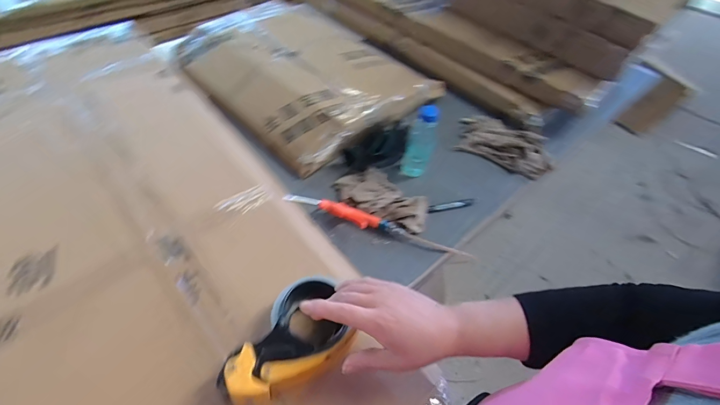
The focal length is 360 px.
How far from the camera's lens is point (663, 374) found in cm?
21.0

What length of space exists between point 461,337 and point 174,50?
49.63 inches

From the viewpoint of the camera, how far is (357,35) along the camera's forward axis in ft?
4.466

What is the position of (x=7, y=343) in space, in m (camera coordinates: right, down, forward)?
(-0.406, 0.163, 0.411)

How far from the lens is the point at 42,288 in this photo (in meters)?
0.461

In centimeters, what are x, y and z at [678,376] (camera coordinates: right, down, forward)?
(18.2, 10.0, 20.3)

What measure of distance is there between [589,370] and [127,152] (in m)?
0.702

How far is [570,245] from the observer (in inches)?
69.11

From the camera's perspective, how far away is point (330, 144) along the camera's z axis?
2.989 feet

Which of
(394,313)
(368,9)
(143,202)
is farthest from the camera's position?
(368,9)

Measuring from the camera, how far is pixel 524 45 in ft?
3.910

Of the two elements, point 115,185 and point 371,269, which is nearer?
point 115,185

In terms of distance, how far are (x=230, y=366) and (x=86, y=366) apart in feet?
0.660

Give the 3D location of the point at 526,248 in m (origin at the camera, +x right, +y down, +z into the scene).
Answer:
(0.795, 0.222, 1.704)

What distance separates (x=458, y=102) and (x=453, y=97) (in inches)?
0.96

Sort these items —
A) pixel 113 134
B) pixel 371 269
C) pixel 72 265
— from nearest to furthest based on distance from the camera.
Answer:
pixel 72 265
pixel 113 134
pixel 371 269

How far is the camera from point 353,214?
2.649 feet

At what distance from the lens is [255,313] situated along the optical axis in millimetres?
458

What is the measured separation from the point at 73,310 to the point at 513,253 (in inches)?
64.86

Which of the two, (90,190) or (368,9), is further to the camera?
(368,9)

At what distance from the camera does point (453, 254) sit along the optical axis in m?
0.800

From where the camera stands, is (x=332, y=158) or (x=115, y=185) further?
(x=332, y=158)

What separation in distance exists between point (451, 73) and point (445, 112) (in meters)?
0.150
